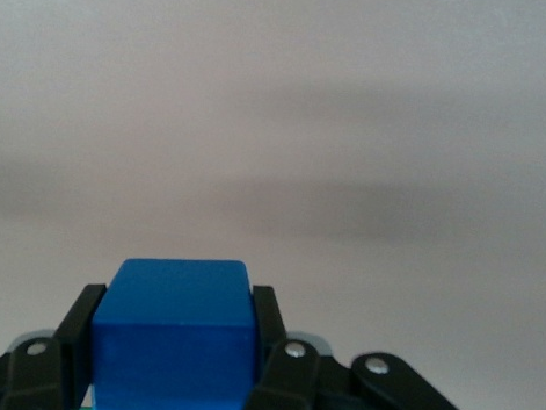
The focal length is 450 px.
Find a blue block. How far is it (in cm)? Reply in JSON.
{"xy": [174, 319], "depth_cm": 13.0}
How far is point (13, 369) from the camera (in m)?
0.11
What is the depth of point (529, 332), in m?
0.46
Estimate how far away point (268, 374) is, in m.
0.10
